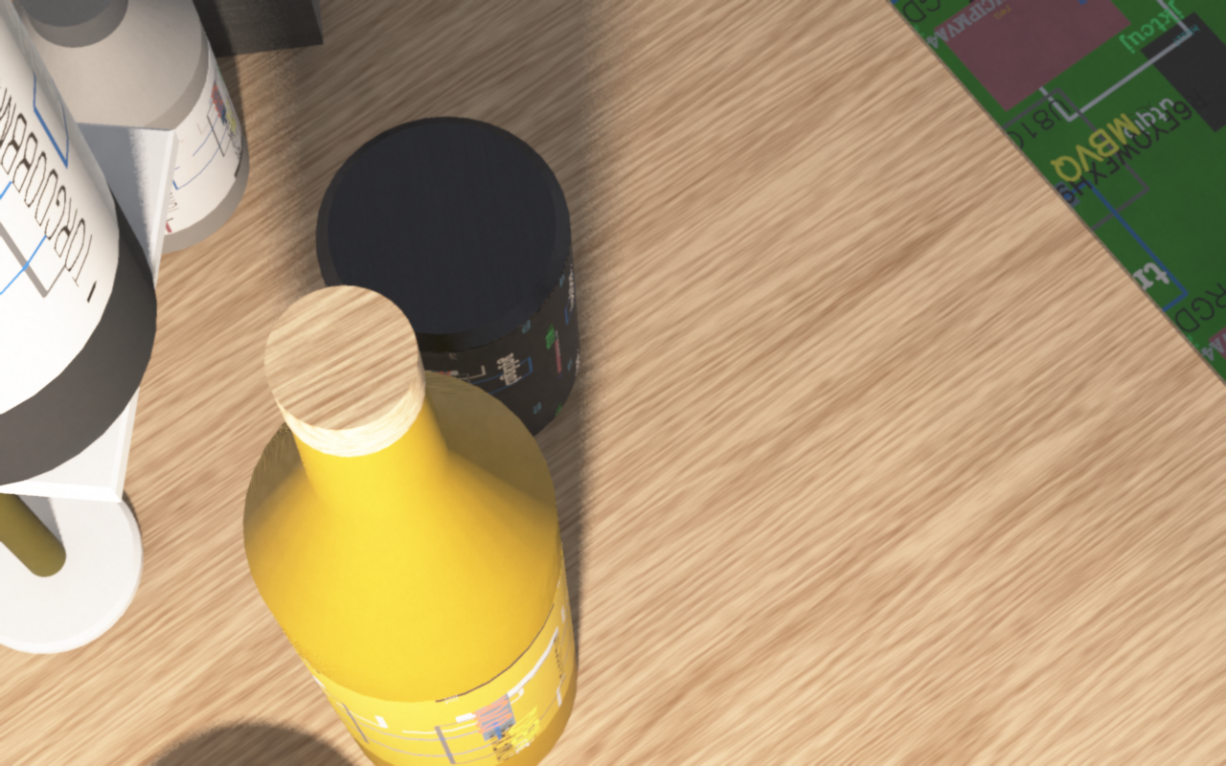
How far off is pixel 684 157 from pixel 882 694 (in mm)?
196

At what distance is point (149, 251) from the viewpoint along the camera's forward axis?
51.5 centimetres

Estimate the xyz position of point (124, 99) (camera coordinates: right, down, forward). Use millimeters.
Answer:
(-146, -85, 694)

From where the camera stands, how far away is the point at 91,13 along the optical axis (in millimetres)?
668

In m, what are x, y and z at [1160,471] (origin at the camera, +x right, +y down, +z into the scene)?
(0.178, 0.029, 0.757)

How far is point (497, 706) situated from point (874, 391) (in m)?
0.208

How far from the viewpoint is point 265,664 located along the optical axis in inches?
29.12

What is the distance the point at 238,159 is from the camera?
0.777 metres

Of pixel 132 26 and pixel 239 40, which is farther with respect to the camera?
pixel 239 40

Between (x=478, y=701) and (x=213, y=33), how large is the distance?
297 millimetres

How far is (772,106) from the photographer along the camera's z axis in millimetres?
801

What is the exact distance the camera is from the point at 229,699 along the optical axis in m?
0.736

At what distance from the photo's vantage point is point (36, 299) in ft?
1.428

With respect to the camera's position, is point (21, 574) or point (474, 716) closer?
point (474, 716)

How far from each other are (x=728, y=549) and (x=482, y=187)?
15.4cm

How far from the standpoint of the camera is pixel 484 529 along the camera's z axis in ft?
1.739

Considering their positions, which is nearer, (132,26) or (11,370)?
(11,370)

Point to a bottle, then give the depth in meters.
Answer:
(409, 544), 0.515 meters
